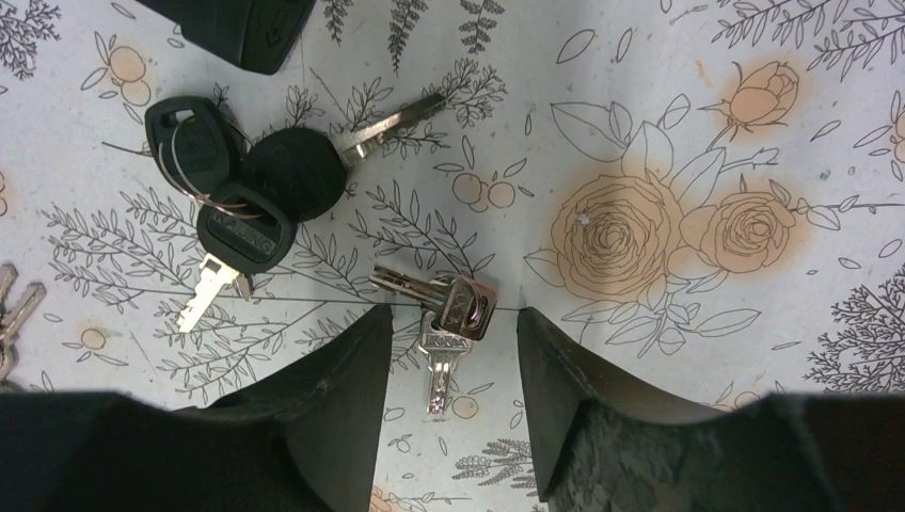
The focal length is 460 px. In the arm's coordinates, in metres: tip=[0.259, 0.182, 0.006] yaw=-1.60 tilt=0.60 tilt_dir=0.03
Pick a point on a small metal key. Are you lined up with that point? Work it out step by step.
Small metal key: pixel (454, 296)
Going straight down, the gripper lands at: (454, 317)
Offset right in the image ≈ 0.001 m
Offset up in the image ≈ 0.008 m
Image right, in the arm's axes = (cos(yaw), sin(yaw)) = (cos(-1.60), sin(-1.60)) = (-0.029, -1.000)
Image up, in the arm's axes = (-sin(yaw), cos(yaw)) = (1.000, -0.029)
Move = offset right × image right + offset up × image up = 0.001 × (-0.029, -1.000) + 0.008 × (1.000, -0.029) = (0.008, -0.001) m
New position = tip + move = (0.259, 0.182) + (0.008, -0.001) = (0.267, 0.181) m
Length of the move = √(0.008² + (-0.001)²) = 0.008 m
Lined up (within 0.02 m)? 0.008 < 0.02, so yes
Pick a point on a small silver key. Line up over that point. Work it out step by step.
Small silver key: pixel (444, 347)
Going straight down, the gripper lands at: (454, 317)
Offset right in the image ≈ -0.004 m
Offset up in the image ≈ -0.012 m
Image right, in the arm's axes = (cos(yaw), sin(yaw)) = (cos(-1.60), sin(-1.60)) = (-0.029, -1.000)
Image up, in the arm's axes = (-sin(yaw), cos(yaw)) = (1.000, -0.029)
Move = offset right × image right + offset up × image up = -0.004 × (-0.029, -1.000) + (-0.012) × (1.000, -0.029) = (-0.012, 0.004) m
New position = tip + move = (0.259, 0.182) + (-0.012, 0.004) = (0.247, 0.186) m
Length of the move = √((-0.012)² + 0.004²) = 0.013 m
Lined up before the move (within 0.02 m)? 0.013 < 0.02, so yes
